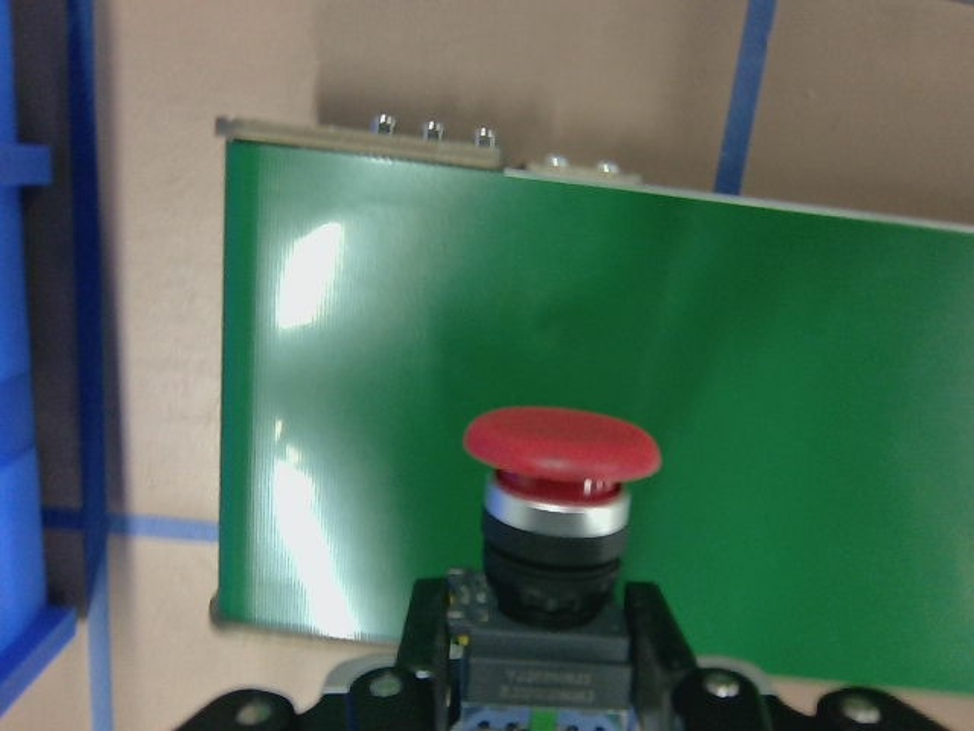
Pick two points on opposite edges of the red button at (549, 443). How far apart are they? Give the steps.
True size ≈ 3.8 cm
Endpoints: (464, 435), (660, 454)
Size in pixels = √((660 − 464)² + (454 − 435)²) = 197 px
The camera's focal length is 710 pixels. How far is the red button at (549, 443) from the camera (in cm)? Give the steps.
Distance = focal length × true size / size in pixels = 710 × 3.8 / 197 = 13.7 cm
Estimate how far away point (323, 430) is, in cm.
21.6
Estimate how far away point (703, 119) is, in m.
0.259
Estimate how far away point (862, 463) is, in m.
0.219
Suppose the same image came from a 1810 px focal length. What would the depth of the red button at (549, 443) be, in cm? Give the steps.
Distance = focal length × true size / size in pixels = 1810 × 3.8 / 197 = 34.9 cm
